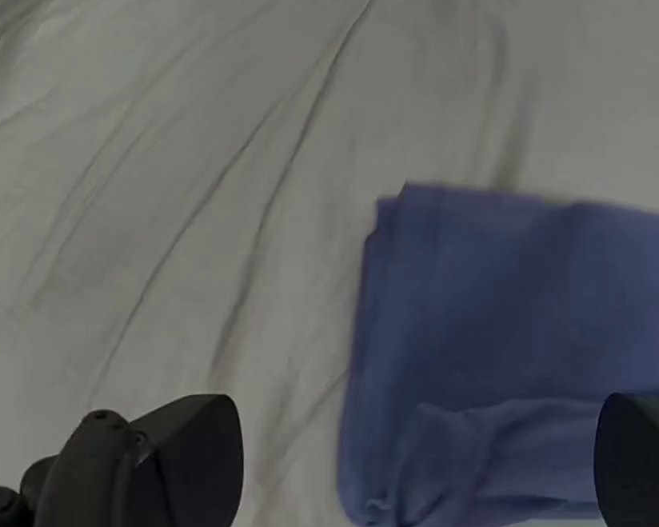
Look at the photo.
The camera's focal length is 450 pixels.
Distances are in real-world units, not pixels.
Operator: Say how far the point at column 437, row 157 is from the point at column 90, row 117. Tell me briefly.
Robot: I'd say 23.0 cm.
Operator: Depth to the point at column 374, row 374, please. Tell me briefly.
Robot: It's roughly 19.9 cm from the lens.
Operator: Between the point at column 153, row 170 and the point at column 374, row 374, what's the distance? Tell me briefly.
Robot: It comes to 16.8 cm.
Operator: Compute the depth of the point at column 153, row 170 in camera coordinates. Tell me briefly.
Robot: 25.3 cm or so.
Operator: From where the camera is, is the point at column 90, row 117 the more distant one compared to the point at column 575, row 226?
Robot: Yes
Operator: distance from the point at column 350, row 15 to the point at column 113, row 368? Tell me briefly.
Robot: Close to 26.6 cm.
Operator: So how far away from us is the point at column 350, row 15 in this picture? Tell me briefly.
Robot: Somewhere near 28.7 cm.
Operator: What distance is the point at column 113, row 368 from the camera at? Tell me briefly.
Robot: Somewhere near 21.2 cm.
